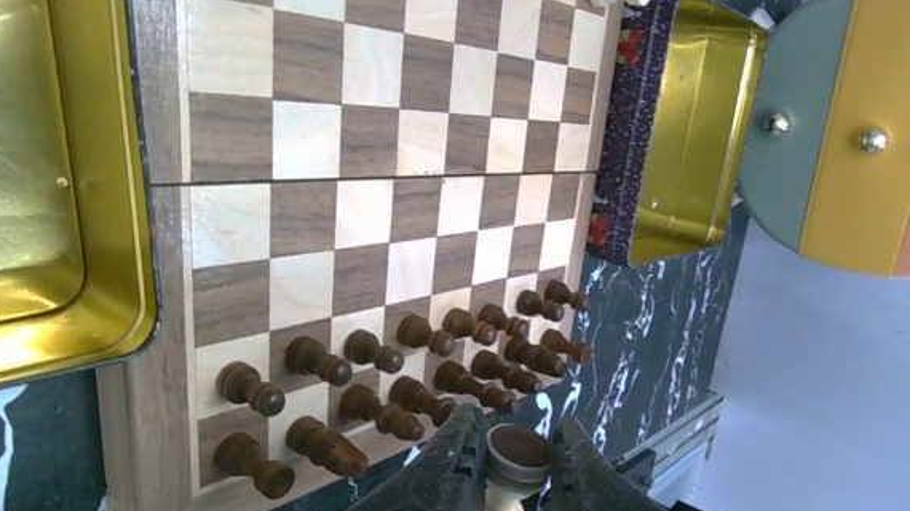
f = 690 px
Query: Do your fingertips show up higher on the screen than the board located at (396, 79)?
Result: No
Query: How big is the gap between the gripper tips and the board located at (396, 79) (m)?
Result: 0.191 meters
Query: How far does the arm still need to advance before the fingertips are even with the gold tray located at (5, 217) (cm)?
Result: 7.7 centimeters
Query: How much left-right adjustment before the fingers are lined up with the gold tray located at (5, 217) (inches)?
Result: Left by 6.1 inches
